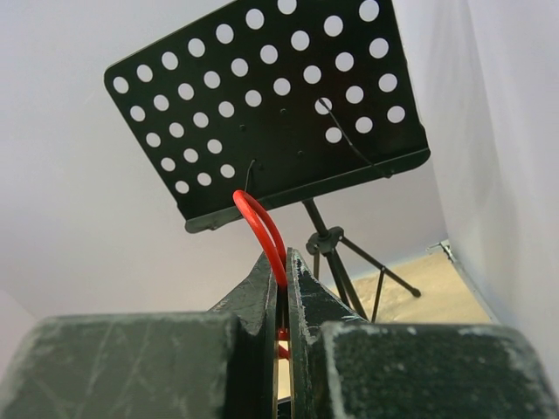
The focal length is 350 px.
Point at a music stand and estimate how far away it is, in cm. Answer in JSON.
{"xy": [280, 99], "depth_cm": 46.2}
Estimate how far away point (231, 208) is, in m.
0.561
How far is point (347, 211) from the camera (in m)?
0.864
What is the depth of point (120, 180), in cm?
80.6
